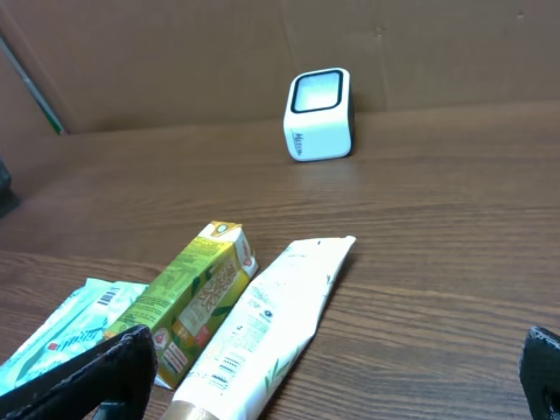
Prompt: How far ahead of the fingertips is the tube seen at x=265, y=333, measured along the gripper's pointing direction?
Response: In the gripper's forward direction, the gap from the tips to the tube seen at x=265, y=333 measures 0.138 metres.

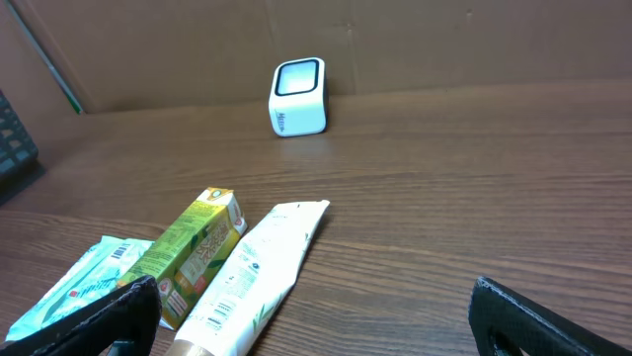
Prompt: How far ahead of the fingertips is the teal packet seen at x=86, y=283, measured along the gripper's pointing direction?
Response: In the gripper's forward direction, the gap from the tips to the teal packet seen at x=86, y=283 measures 0.171 metres.

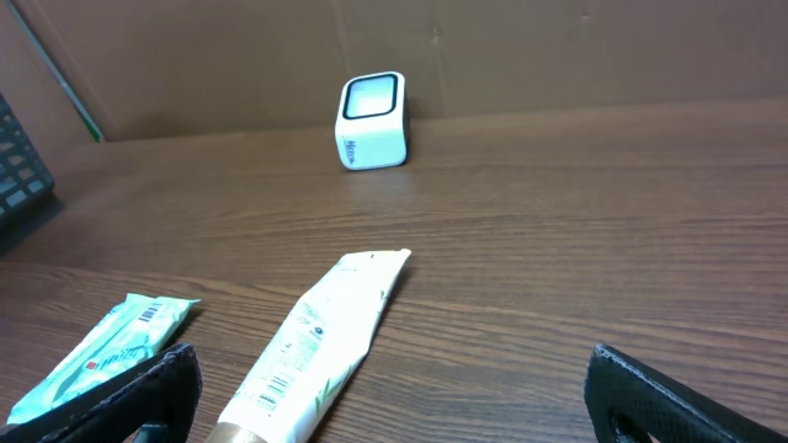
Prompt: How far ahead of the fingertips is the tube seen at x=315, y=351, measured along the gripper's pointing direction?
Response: In the gripper's forward direction, the gap from the tips to the tube seen at x=315, y=351 measures 0.138 metres.

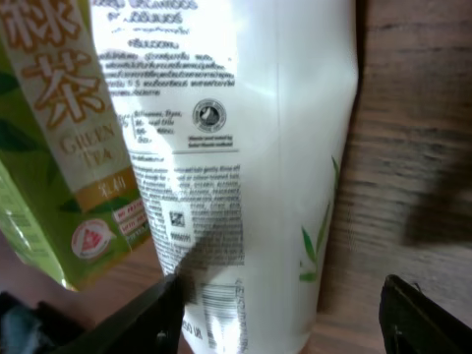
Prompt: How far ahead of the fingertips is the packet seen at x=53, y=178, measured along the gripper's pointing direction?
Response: In the gripper's forward direction, the gap from the tips to the packet seen at x=53, y=178 measures 0.022 metres.

